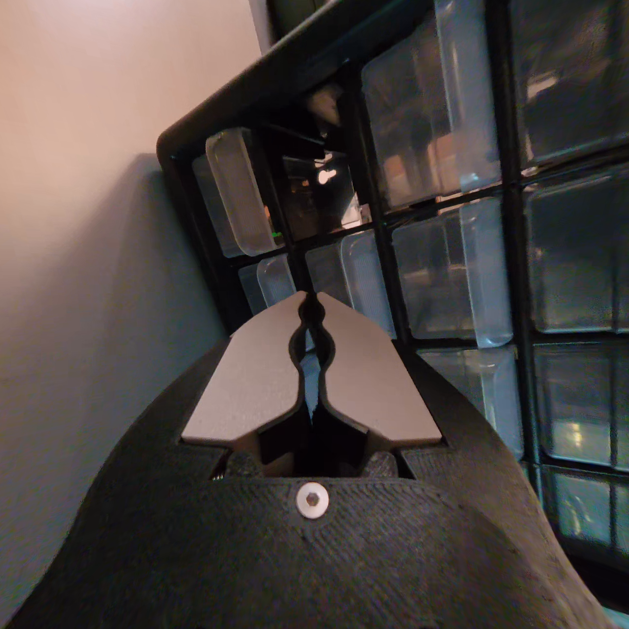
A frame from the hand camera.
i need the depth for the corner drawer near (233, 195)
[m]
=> approx. 0.126 meters
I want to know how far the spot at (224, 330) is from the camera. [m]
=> approx. 0.178 meters
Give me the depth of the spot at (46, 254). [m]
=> approx. 0.106 meters
